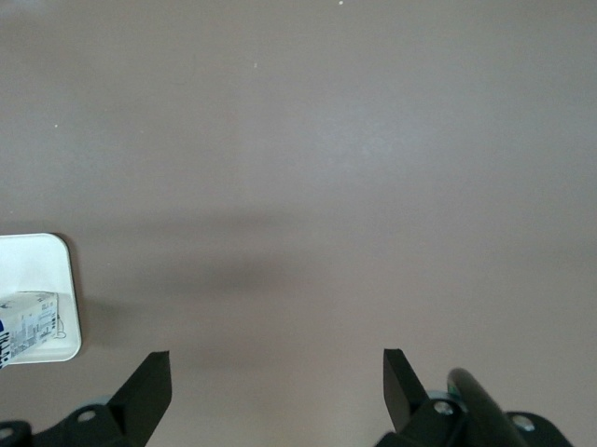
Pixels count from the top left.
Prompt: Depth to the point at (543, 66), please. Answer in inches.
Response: 21.5in.

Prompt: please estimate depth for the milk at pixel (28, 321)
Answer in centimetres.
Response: 53.9cm.

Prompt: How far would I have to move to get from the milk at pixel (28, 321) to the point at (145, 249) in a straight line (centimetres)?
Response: 19.6cm.

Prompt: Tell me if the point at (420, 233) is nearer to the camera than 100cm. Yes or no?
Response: Yes.

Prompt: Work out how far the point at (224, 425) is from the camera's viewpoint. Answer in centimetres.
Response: 63.6cm.

